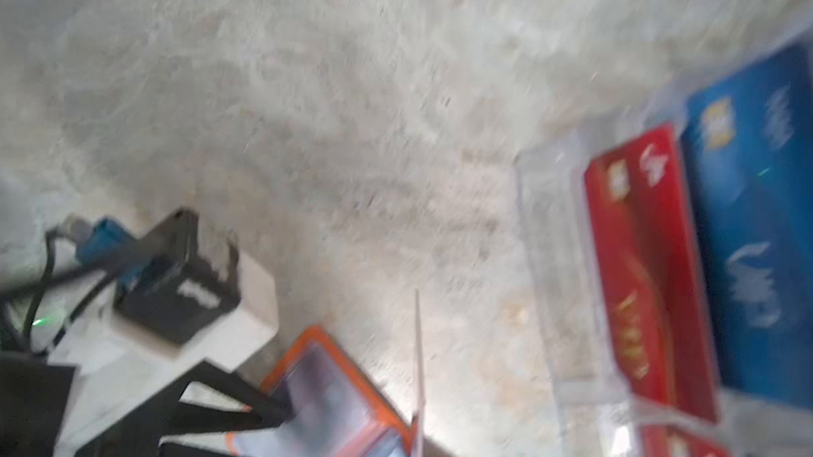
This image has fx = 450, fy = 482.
- Would swinging the camera left bring the blue card near [766, 175] closer to the middle of the image?
- no
- If the gripper were lined up over the red credit card near [637, 194] but meant to reach the blue card near [766, 175], which way should it shift in the image, right or left?
- right
